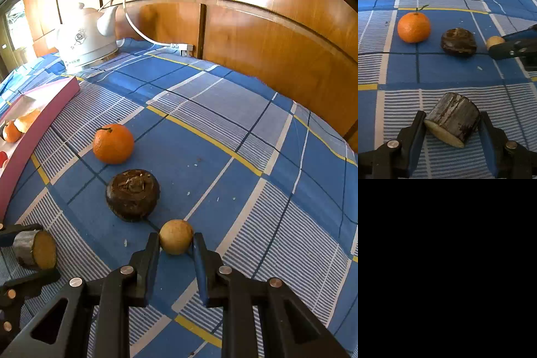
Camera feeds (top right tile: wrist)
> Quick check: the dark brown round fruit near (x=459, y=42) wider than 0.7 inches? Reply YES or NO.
YES
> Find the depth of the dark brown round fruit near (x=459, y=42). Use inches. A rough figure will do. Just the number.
7
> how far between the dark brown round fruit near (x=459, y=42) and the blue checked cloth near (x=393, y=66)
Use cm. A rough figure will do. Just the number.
8
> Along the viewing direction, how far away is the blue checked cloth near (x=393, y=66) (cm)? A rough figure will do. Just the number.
16
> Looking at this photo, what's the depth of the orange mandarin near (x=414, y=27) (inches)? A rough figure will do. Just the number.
7
